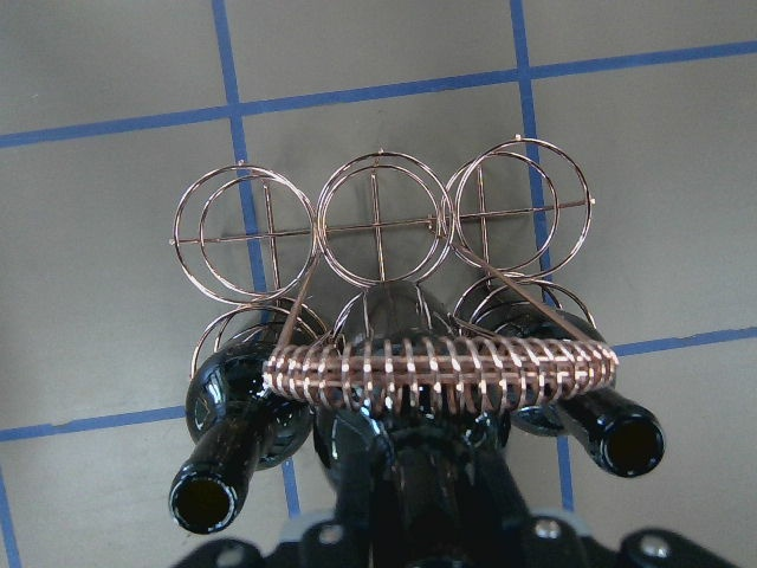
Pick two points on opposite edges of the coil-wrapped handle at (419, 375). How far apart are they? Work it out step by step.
Real span ≈ 9.3 cm
Edges: (264, 378), (615, 373)
Span in pixels = √((615 - 264)² + (378 - 373)²) = 351 px
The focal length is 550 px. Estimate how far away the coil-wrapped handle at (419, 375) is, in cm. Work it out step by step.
Depth = focal length × real span / span in pixels = 550 × 9.3 / 351 = 14.6 cm
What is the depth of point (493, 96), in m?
0.444
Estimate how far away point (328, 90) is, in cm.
43.8
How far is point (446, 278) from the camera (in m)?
0.454
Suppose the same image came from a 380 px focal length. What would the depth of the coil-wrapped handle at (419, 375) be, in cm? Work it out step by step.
Depth = focal length × real span / span in pixels = 380 × 9.3 / 351 = 10.1 cm
